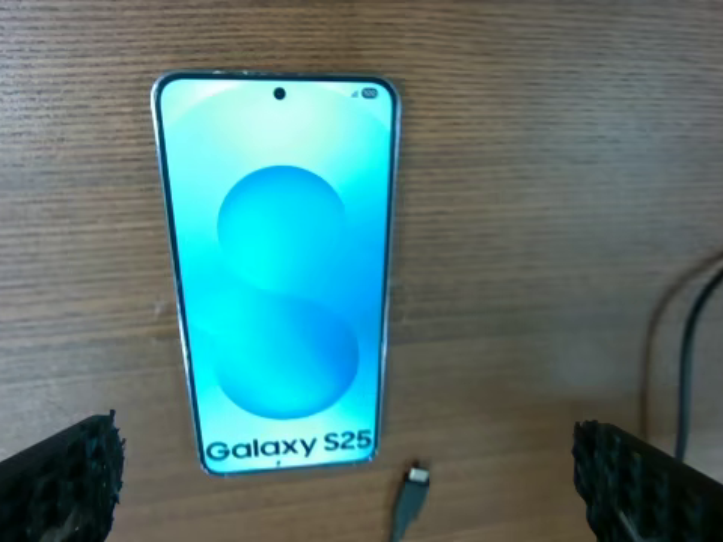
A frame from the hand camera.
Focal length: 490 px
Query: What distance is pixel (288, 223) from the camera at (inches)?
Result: Around 6.1 inches
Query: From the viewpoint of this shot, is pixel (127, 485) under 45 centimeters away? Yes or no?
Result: Yes
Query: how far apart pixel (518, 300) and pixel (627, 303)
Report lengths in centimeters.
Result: Around 5.1 centimeters
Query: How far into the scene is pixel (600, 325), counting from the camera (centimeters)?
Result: Around 20.8 centimeters
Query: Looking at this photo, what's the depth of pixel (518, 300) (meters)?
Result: Around 0.195 meters
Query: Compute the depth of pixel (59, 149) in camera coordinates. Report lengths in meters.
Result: Around 0.143 meters
